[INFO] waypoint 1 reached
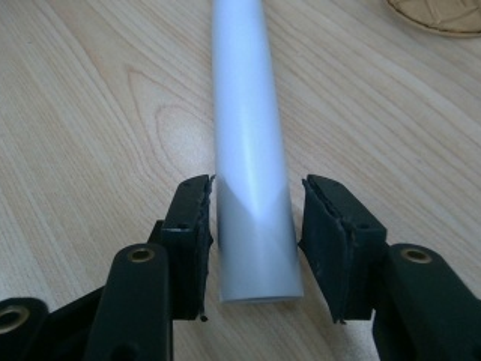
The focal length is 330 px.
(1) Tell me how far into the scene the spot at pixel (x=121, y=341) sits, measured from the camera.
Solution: 4.8 centimeters
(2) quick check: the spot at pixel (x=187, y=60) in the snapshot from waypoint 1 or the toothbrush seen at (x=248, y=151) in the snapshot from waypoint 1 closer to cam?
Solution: the toothbrush seen at (x=248, y=151) in the snapshot from waypoint 1
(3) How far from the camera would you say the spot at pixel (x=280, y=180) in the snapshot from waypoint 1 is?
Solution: 9.6 centimeters
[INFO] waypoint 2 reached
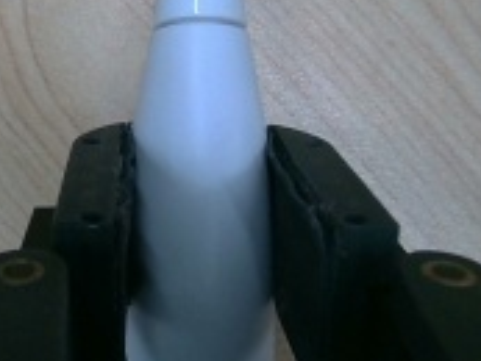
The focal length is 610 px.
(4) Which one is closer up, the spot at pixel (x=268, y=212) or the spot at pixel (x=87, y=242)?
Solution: the spot at pixel (x=87, y=242)
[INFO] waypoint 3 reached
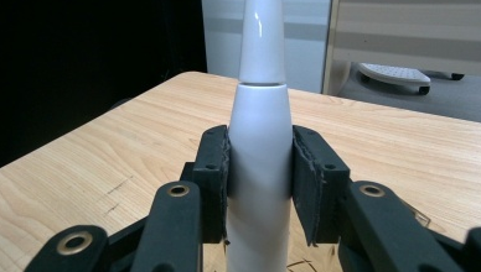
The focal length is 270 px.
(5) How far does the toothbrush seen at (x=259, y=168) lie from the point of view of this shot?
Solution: 9.3 centimeters
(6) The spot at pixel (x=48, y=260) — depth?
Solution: 5.1 centimeters
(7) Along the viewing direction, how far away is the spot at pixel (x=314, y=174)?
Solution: 7.8 centimeters
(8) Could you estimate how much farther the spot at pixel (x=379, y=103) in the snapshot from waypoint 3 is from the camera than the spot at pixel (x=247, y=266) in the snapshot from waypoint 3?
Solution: 145.6 centimeters
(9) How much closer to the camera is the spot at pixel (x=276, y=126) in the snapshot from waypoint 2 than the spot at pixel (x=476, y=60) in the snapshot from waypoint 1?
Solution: 3.5 centimeters
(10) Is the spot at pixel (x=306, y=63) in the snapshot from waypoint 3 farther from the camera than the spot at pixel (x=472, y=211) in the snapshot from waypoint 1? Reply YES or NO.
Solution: YES
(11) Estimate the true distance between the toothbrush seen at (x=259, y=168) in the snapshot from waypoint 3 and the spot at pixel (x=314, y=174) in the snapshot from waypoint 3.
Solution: 2.1 centimeters
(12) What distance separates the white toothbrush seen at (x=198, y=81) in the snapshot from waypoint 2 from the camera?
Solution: 8.9 centimeters
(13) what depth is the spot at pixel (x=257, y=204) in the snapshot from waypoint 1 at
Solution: 9.1 centimeters
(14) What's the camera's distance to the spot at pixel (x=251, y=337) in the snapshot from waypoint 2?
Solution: 9.1 centimeters
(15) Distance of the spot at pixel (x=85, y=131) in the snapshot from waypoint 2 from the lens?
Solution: 11.1 centimeters
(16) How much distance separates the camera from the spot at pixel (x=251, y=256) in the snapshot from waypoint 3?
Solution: 10.1 centimeters
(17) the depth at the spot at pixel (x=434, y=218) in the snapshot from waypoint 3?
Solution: 21.3 centimeters
